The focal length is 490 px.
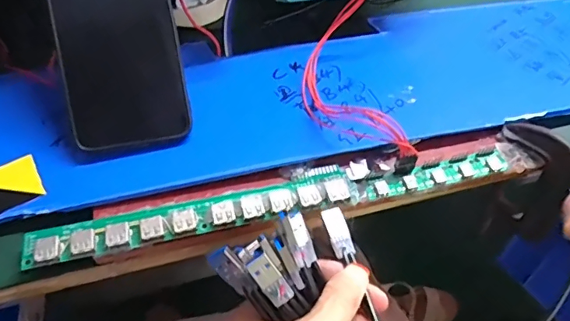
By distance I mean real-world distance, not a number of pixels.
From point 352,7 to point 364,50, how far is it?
0.038 m

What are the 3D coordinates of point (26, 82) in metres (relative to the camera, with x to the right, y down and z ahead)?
(-0.198, -0.060, 0.374)

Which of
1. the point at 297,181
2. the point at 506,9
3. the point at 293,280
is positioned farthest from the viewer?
the point at 506,9

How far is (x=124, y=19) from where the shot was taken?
32.3cm

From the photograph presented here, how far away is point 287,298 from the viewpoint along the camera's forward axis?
9.61 inches

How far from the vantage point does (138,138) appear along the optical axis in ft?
1.086

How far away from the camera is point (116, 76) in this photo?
325 millimetres

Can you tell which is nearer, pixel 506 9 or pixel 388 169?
pixel 388 169

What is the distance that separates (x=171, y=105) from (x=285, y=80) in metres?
0.091

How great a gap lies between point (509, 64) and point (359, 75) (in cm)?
12.8

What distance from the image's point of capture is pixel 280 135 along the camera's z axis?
338mm

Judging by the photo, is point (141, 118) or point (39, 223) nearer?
point (39, 223)

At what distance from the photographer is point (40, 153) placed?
0.333 metres

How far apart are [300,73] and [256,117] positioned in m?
0.057

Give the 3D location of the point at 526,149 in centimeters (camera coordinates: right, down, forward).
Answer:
(16.5, -0.8, 33.4)

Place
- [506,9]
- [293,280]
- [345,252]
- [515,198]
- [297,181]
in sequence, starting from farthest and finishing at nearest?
[506,9]
[515,198]
[297,181]
[345,252]
[293,280]

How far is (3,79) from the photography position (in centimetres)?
38.3

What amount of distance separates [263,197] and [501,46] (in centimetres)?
25.1

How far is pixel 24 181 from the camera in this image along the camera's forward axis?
0.317 metres

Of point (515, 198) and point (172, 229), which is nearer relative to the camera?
point (172, 229)

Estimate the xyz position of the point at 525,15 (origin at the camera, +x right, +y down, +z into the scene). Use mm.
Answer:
(219, -132, 445)

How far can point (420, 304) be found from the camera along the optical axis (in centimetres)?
99.6

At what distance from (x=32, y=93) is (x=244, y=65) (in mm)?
161
